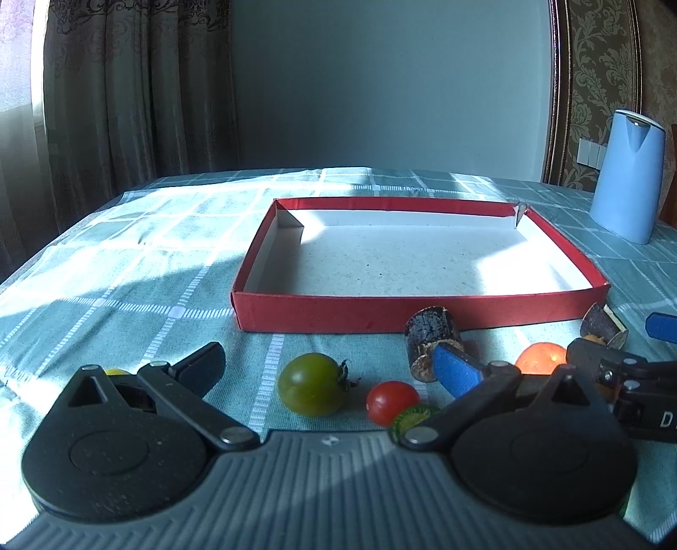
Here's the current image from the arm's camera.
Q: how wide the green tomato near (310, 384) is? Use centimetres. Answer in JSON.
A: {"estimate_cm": 4}
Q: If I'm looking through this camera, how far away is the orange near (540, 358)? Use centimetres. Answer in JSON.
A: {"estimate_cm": 15}
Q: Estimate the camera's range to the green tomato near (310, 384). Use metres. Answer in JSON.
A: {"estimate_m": 0.15}
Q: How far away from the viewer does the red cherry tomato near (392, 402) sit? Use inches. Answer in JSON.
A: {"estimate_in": 6}
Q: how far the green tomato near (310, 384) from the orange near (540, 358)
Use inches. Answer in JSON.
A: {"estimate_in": 5}
